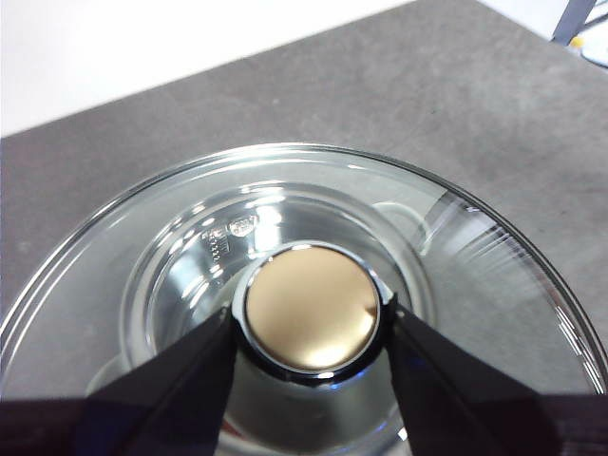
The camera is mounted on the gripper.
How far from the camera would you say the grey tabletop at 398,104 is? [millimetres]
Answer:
About 719 millimeters.
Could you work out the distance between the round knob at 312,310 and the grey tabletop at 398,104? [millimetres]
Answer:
Best guess: 662 millimeters.
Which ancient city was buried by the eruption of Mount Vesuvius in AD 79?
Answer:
Pompeii was buried by the eruption of Mount Vesuvius in AD 79.
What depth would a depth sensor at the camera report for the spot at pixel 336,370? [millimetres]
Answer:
Approximately 106 millimeters.
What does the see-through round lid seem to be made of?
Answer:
Clear glass
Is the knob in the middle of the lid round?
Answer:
Yes, it's round
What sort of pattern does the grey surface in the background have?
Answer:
Mottled, with faint blotches
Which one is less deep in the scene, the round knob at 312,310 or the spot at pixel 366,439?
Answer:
The round knob at 312,310 is nearer.
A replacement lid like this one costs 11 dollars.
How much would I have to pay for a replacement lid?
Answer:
A replacement lid costs 11 dollars.
